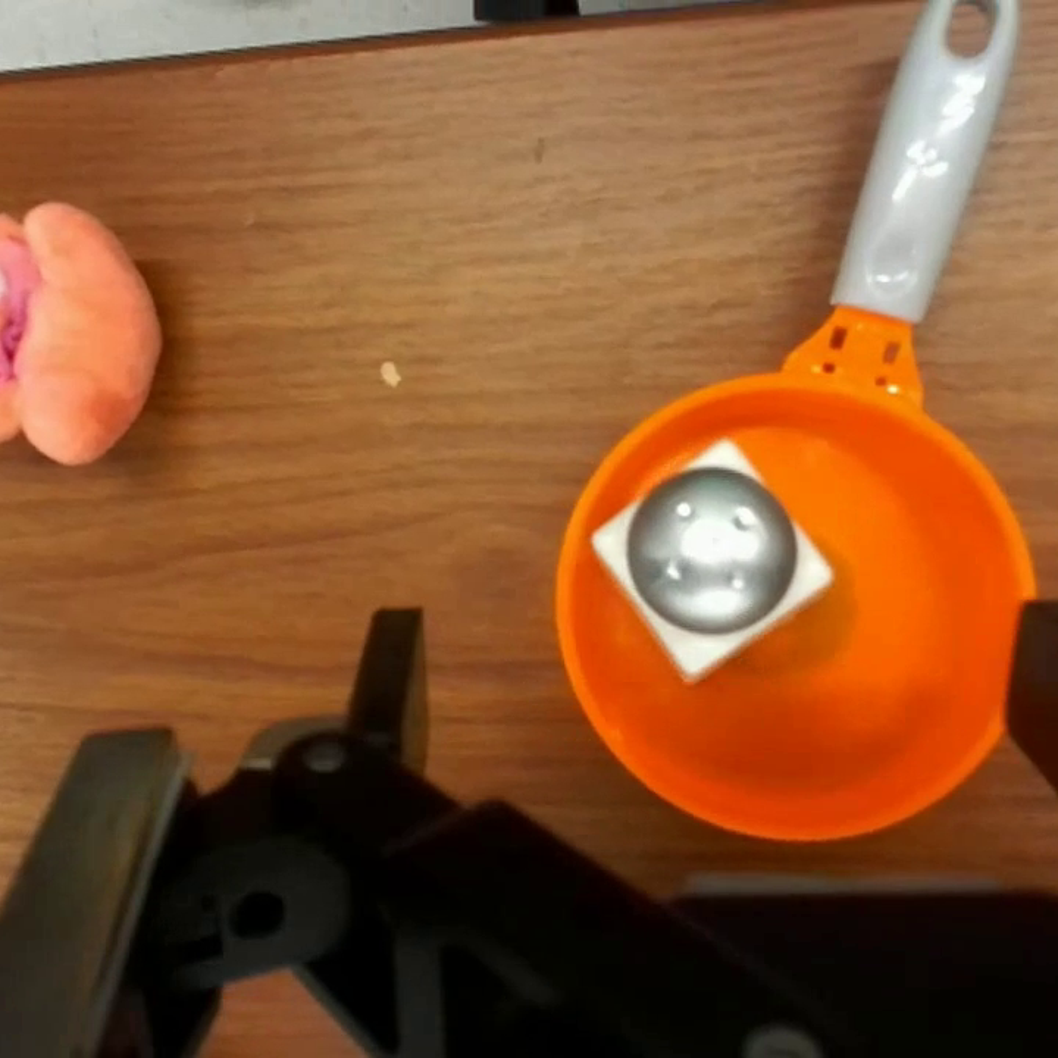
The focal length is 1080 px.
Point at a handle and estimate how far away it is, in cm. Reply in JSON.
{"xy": [919, 178], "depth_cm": 19.8}
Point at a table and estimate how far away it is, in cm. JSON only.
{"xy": [294, 515], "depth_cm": 25.2}
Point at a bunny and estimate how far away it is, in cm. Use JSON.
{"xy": [81, 344], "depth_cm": 22.7}
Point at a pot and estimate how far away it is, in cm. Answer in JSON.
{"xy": [883, 697], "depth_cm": 22.3}
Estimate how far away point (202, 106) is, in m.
0.249
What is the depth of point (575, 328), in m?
0.240
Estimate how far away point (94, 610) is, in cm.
26.2
